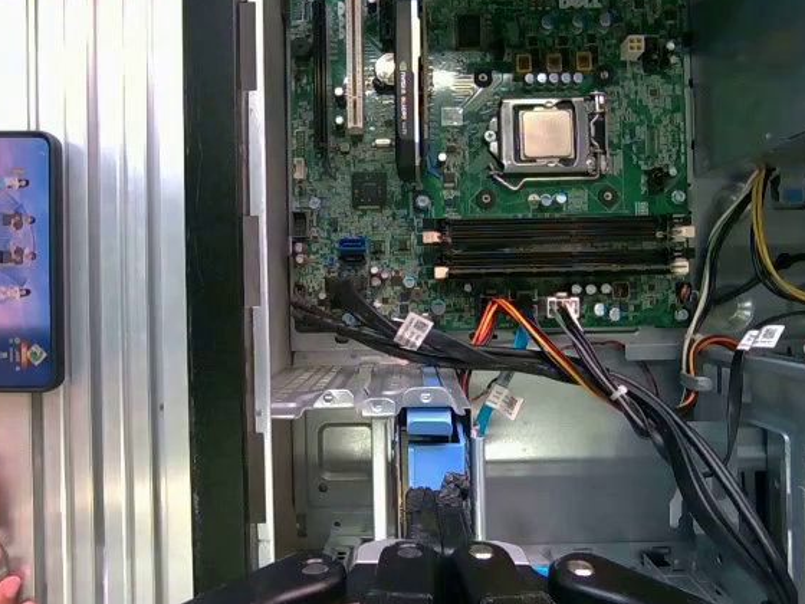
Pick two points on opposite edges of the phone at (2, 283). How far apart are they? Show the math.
Actual size ≈ 16.4 cm
Endpoints: (2, 133), (2, 390)
Size in pixels = 390 - 133 = 257 px
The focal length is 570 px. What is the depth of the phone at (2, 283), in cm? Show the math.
Depth = focal length × actual size / size in pixels = 570 × 16.4 / 257 = 36.4 cm
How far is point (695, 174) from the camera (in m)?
0.35
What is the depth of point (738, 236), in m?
0.35
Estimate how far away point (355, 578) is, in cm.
11.1
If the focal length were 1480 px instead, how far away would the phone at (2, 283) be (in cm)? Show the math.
Depth = focal length × actual size / size in pixels = 1480 × 16.4 / 257 = 94.4 cm
